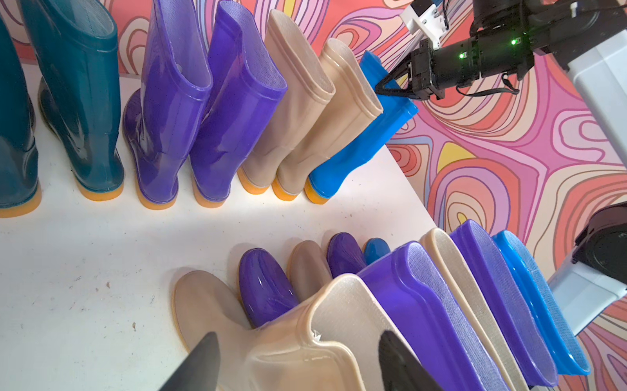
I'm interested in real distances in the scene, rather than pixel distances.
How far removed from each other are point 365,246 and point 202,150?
391mm

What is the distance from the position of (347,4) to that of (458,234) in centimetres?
60.8

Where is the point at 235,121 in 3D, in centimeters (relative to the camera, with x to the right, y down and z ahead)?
(-9.7, -8.6, 32.0)

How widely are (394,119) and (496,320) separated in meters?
0.309

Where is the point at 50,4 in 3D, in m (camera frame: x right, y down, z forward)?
(-0.208, -0.141, 0.196)

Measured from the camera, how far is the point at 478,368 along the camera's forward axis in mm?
225

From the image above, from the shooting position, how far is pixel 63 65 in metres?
0.224

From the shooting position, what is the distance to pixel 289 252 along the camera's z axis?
1.664ft

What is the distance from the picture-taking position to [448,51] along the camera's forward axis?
0.401 m

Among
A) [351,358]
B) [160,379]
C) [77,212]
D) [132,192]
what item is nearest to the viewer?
[351,358]

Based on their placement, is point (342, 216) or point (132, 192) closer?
point (132, 192)

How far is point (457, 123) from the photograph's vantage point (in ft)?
2.626

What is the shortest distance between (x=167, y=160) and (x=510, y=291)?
0.431 meters

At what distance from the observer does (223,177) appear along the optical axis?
1.355ft

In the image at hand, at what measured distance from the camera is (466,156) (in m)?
0.787

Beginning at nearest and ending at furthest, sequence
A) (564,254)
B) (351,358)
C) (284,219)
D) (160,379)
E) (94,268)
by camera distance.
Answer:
(351,358)
(160,379)
(94,268)
(284,219)
(564,254)

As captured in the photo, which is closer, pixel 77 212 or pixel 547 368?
pixel 547 368

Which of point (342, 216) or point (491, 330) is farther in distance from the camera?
point (342, 216)

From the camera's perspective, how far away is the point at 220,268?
0.424 metres

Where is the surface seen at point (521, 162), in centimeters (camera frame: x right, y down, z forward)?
(51.3, -7.7, 68.3)

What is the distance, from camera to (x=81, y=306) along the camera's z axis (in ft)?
1.019

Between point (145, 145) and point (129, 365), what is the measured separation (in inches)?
10.53

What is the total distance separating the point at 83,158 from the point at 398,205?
0.710 metres
